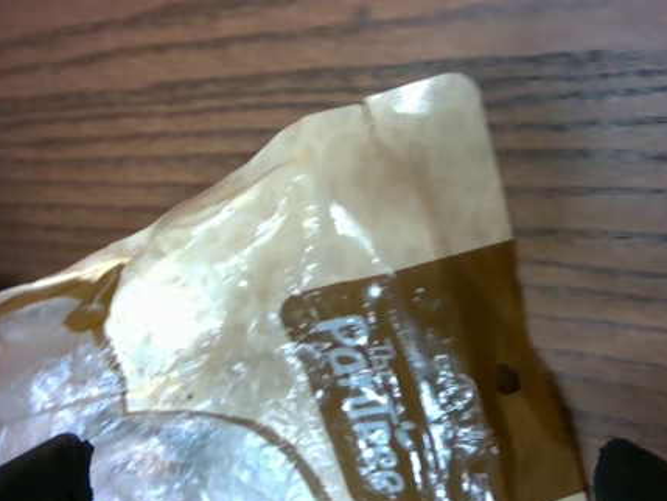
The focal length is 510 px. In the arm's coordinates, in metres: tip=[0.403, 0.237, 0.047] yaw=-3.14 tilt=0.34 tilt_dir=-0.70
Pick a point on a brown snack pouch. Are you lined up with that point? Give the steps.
Brown snack pouch: pixel (285, 335)
Going straight down, the gripper lands at: (392, 385)
Error right in the image: about -0.029 m
Error up in the image: about 0.012 m
Image right, in the arm's axes = (cos(yaw), sin(yaw)) = (cos(-3.14), sin(-3.14)) = (-1.000, -0.002)
Image up, in the arm's axes = (-sin(yaw), cos(yaw)) = (0.002, -1.000)
Move = error right * image right + error up * image up = -0.029 * (-1.000, -0.002) + 0.012 * (0.002, -1.000) = (0.029, -0.012) m
Goal = tip + move = (0.403, 0.237) + (0.029, -0.012) = (0.432, 0.225) m
Length of the move = sqrt(0.029^2 + (-0.012)^2) = 0.031 m
Lined up (within 0.02 m)? 0.031 >= 0.02, so no
